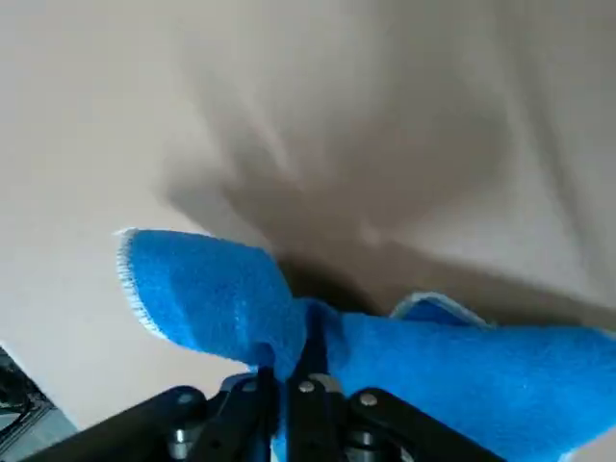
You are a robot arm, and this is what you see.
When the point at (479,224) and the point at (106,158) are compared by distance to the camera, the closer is the point at (479,224).
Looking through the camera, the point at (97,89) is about 178 millimeters away.
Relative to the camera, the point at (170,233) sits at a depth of 146 millimeters.
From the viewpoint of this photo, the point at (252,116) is 159 millimeters away.
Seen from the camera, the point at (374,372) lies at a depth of 150 millimeters.
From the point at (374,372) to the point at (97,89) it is 181 millimeters.
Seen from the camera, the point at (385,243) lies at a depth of 164 millimeters.
